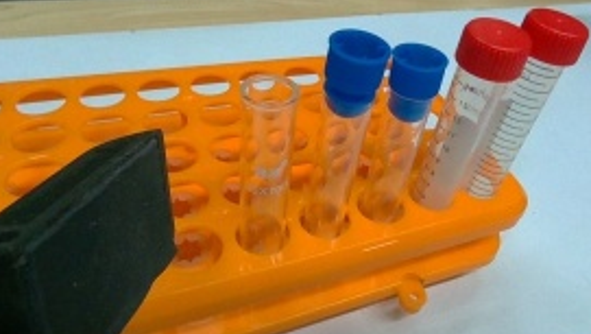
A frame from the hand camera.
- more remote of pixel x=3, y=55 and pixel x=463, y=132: pixel x=3, y=55
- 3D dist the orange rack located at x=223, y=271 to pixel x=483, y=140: 9.6 centimetres
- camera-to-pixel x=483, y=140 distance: 15.8 centimetres
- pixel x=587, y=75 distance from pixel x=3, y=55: 42.3 centimetres
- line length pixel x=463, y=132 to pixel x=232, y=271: 8.7 centimetres
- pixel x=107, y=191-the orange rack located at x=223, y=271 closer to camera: pixel x=107, y=191
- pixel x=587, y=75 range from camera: 36.2 centimetres
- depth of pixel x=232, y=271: 15.4 centimetres
